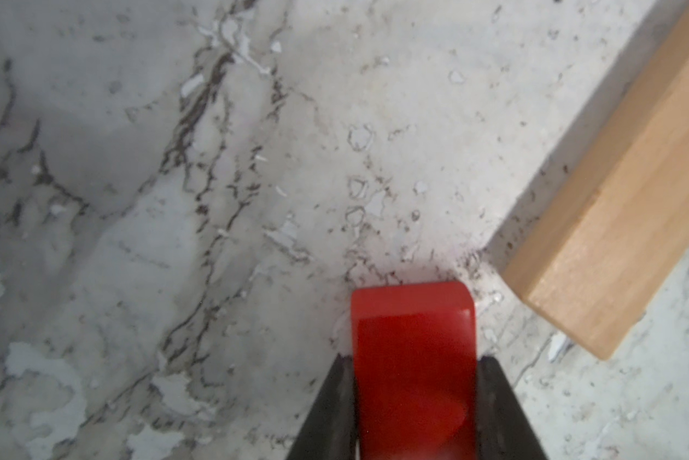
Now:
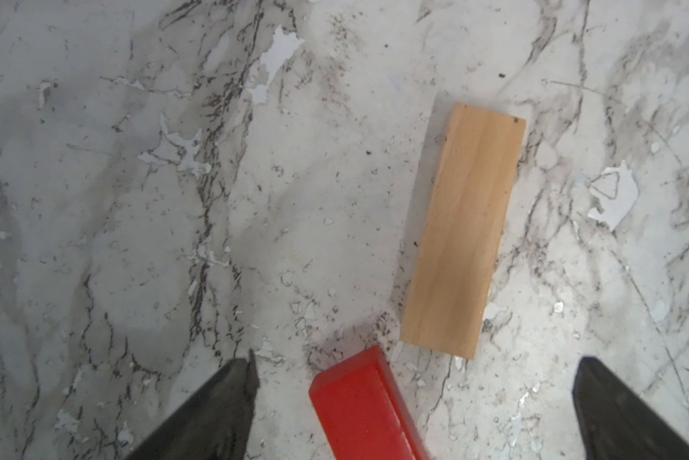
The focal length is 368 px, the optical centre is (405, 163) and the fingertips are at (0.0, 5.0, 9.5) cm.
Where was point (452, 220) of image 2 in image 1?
[666, 155]
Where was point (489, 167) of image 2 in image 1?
out of view
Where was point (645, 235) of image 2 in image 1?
out of view
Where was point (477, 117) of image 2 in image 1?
out of view
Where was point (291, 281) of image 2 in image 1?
[364, 145]
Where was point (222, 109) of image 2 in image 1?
out of view
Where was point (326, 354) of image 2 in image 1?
[377, 274]
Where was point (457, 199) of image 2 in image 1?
[687, 126]
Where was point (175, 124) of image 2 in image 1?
out of view
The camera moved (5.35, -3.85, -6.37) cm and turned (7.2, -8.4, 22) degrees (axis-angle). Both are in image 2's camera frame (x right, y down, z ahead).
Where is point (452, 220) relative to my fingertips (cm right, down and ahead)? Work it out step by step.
Same point in image 1: (666, 155)
Lens distortion: small
Without the rotation = (666, 155) rotated by (-7.2, 8.4, -22) degrees = (735, 83)
Parallax in x = 735 − 452 = 283 px
Pixels from centre = 735 − 405 = 330 px
Depth = (focal length × move right − pixels from centre × move ahead) ÷ parallax = (368 × 5.35 − 330 × (-6.37)) ÷ 283 = (1968.8 − (-2102.1)) ÷ 283 = 4070.9 ÷ 283 = 14.4 cm
Right of the camera = (x − centre x) × depth ÷ focal length = (452 − 405) × 14.4 ÷ 368 = 1.8 cm
Down from the camera = (y − centre y) × depth ÷ focal length = (220 − 163) × 14.4 ÷ 368 = 2.2 cm
From the fingertips = (right, down, depth) − fingertips = (1.8, 2.2, 14.4) − (0.0, 5.0, 9.5) = (1.8, -2.8, 4.9) cm
Between the fingers? no
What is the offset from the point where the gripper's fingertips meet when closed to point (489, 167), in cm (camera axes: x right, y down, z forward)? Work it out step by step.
Same point in image 1: out of view, so can't triangulate
Depth ≈ 14.4 cm
Right of the camera = (x − centre x) × depth ÷ focal length = (489 − 405) × 14.4 ÷ 368 = 3.3 cm
Down from the camera = (y − centre y) × depth ÷ focal length = (167 − 163) × 14.4 ÷ 368 = 0.2 cm
From the fingertips = (right, down, depth) − fingertips = (3.3, 0.2, 14.4) − (0.0, 5.0, 9.5) = (3.3, -4.8, 4.9) cm
Between the fingers? no
